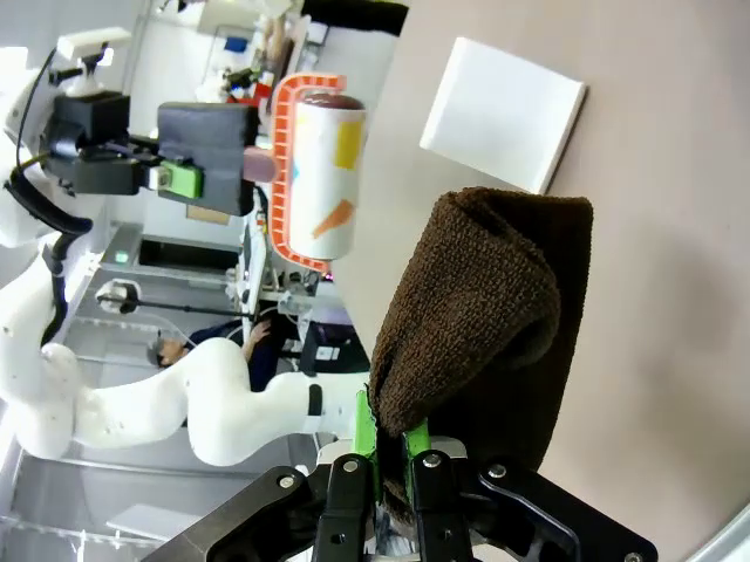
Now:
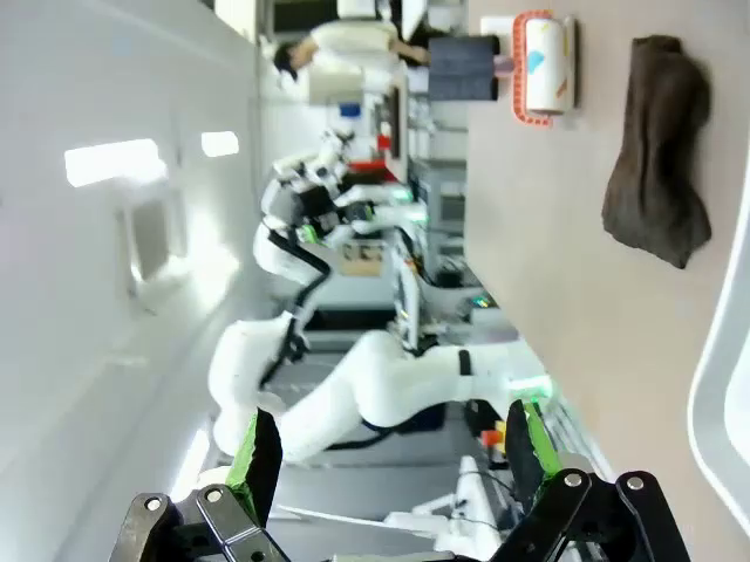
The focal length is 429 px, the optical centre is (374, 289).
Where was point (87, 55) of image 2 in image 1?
out of view
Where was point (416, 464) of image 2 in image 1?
hidden
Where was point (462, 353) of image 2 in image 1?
[313, 387]
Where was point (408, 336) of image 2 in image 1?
[247, 298]
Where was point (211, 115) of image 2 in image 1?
[93, 24]
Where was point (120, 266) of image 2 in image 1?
out of view
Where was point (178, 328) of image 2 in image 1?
[15, 257]
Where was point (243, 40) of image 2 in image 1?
out of view
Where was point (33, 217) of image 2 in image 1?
out of view
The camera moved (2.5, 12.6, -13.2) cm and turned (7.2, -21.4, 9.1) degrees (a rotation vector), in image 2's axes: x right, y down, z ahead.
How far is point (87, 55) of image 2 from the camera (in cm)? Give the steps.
Match in image 1: out of view, so can't triangulate
Estimated depth ≈ 176.9 cm
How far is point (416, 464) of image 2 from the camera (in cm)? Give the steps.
Match in image 1: hidden, so can't triangulate
Estimated depth ≈ 355.1 cm
